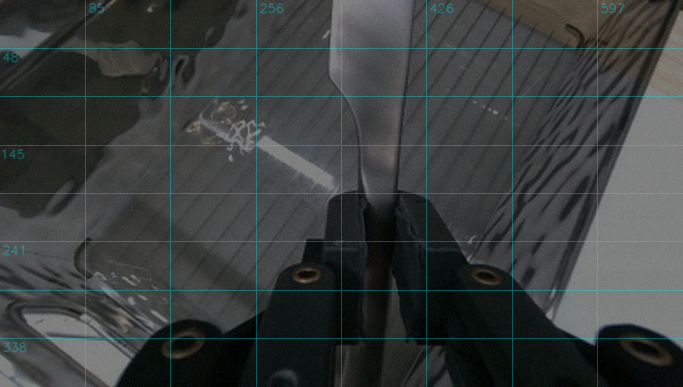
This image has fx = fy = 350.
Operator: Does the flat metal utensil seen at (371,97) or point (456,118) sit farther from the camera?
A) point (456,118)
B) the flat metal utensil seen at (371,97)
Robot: A) point (456,118)
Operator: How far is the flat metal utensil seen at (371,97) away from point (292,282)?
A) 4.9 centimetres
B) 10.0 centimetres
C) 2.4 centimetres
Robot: A) 4.9 centimetres
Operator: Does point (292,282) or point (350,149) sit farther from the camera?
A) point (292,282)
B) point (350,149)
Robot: B) point (350,149)
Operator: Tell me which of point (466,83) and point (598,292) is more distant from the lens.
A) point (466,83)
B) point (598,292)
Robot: A) point (466,83)
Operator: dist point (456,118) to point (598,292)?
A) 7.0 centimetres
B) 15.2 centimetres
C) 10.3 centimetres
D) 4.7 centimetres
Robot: C) 10.3 centimetres
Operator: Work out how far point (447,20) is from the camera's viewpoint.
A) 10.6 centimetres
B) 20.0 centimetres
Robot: B) 20.0 centimetres
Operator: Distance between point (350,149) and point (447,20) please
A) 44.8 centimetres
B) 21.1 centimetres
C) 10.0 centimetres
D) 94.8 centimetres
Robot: C) 10.0 centimetres
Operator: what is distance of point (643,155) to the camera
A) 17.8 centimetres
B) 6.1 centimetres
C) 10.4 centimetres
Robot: A) 17.8 centimetres
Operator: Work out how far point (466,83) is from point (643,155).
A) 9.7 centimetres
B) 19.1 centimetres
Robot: A) 9.7 centimetres
